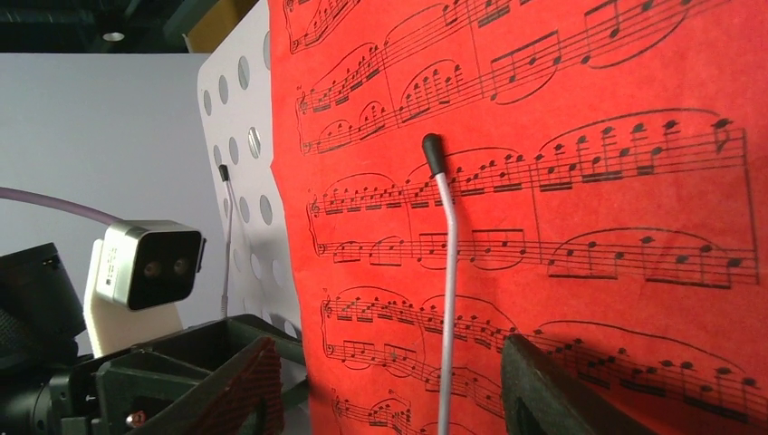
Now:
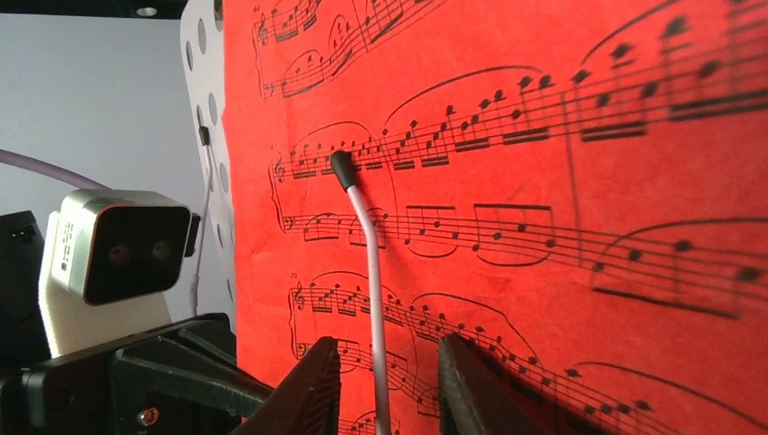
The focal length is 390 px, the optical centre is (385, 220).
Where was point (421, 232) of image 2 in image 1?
[431, 252]
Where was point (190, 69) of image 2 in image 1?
[208, 114]
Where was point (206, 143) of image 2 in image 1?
[226, 179]
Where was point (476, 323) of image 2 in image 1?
[472, 313]
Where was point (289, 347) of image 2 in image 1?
[321, 349]
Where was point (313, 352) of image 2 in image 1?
on the gripper
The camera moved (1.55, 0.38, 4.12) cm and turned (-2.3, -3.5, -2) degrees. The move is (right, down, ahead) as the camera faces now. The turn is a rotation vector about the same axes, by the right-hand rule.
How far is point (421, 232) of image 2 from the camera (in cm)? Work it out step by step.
Match in image 1: (431, 252)
Lens distortion: small
Without the rotation = (431, 252) rotated by (2.3, 3.5, 2) degrees = (454, 239)
Disparity in x = 454 − 421 = 33 px
Pixels from centre = 454 − 385 = 69 px
Depth = (focal length × move right − pixels from centre × move ahead) ÷ disparity = (390 × 1.55 − 69 × 4.12) ÷ 33 = (604.5 − 284.28) ÷ 33 = 320.22 ÷ 33 = 9.7 cm
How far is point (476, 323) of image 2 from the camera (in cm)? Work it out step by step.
Match in image 1: (472, 313)
Lens distortion: small
Without the rotation = (472, 313) rotated by (2.3, 3.5, 2) degrees = (493, 301)
Disparity in y = 301 − 323 = -22 px
Pixels from centre = 301 − 220 = 81 px
Depth = (focal length × move down − pixels from centre × move ahead) ÷ disparity = (390 × 0.38 − 81 × 4.12) ÷ (-22) = (148.2 − 333.72) ÷ (-22) = -185.52 ÷ (-22) = 8.4 cm
